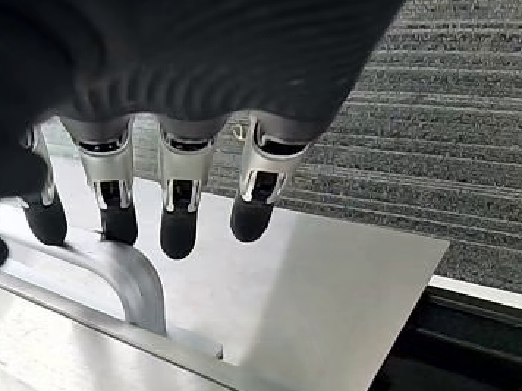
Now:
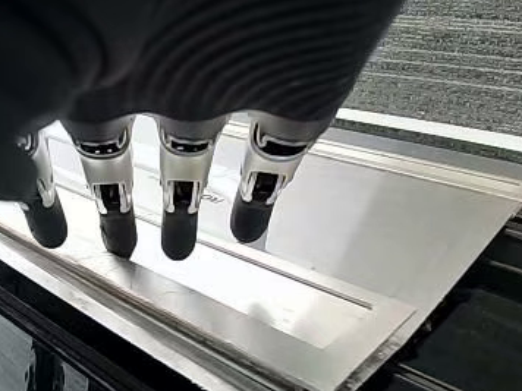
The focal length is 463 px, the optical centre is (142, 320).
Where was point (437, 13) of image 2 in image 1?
[323, 157]
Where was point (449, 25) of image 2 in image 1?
[333, 167]
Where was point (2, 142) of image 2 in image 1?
on the gripper
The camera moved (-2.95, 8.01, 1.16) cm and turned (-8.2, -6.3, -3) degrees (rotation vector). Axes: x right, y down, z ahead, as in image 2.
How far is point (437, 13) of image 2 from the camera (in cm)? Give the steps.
Same point in image 1: (323, 157)
Lens distortion: small
Corrected for the turn = (323, 157) rotated by (8.2, 6.3, 3) degrees = (410, 79)
Shift in y = 79 - 13 = 66 px
Pixels from centre = 79 - 320 = -241 px
Depth = (focal length * move down - pixels from centre * move ahead) / shift = (463 * 8.01 - (-241) * 1.16) / 66 = (3708.63 - (-279.56)) / 66 = 3988.19 / 66 = 60.4 cm
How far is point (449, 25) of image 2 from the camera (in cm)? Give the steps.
Same point in image 1: (333, 167)
Lens distortion: small
Corrected for the turn = (333, 167) rotated by (8.2, 6.3, 3) degrees = (421, 91)
Shift in y = 91 - 25 = 66 px
Pixels from centre = 91 - 320 = -229 px
Depth = (focal length * move down - pixels from centre * move ahead) / shift = (463 * 8.01 - (-229) * 1.16) / 66 = (3708.63 - (-265.64)) / 66 = 3974.27 / 66 = 60.2 cm
